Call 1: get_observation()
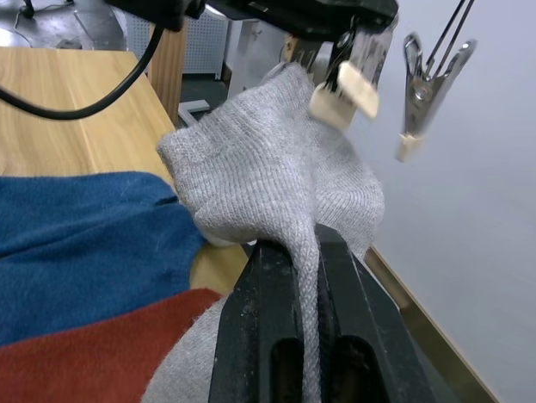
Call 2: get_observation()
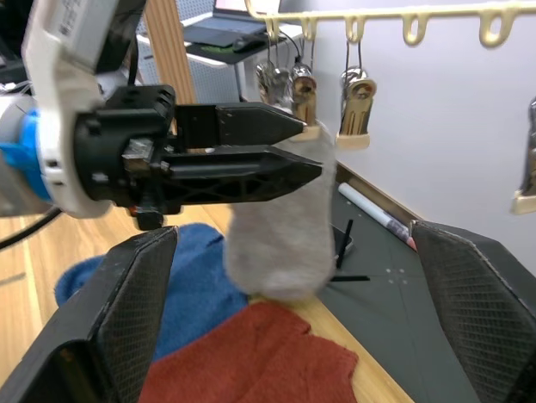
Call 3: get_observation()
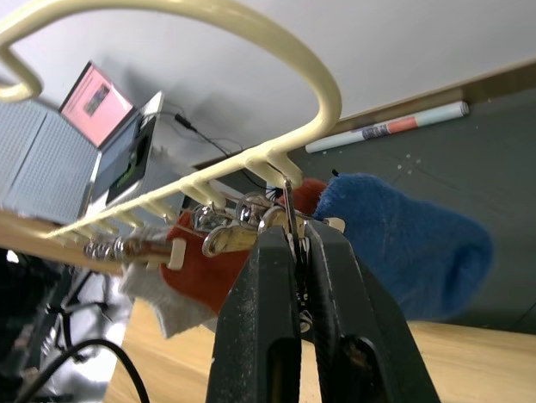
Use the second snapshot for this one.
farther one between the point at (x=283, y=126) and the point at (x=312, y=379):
point at (x=312, y=379)
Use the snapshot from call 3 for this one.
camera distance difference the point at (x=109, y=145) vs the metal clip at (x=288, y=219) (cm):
120.3
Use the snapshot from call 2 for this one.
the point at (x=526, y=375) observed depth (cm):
6.1
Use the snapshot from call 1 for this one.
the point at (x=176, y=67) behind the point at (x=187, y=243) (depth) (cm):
18.7
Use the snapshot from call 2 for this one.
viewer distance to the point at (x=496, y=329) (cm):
6.7
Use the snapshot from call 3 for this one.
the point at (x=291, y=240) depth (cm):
9.6
